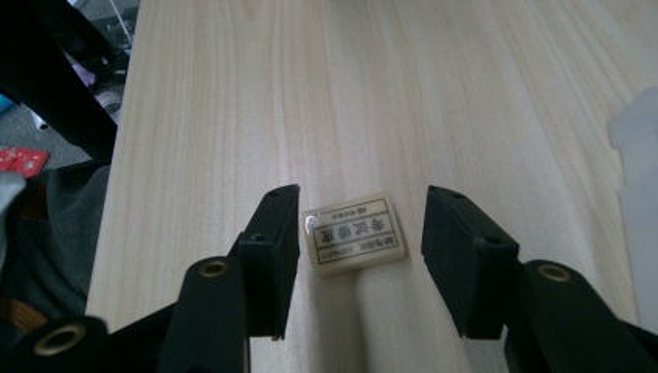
width of the little white eraser at (353,235) (millimetres): 23
distance camera to the little white eraser at (353,235) (millimetres): 116
est. length of the little white eraser at (353,235) (millimetres): 32
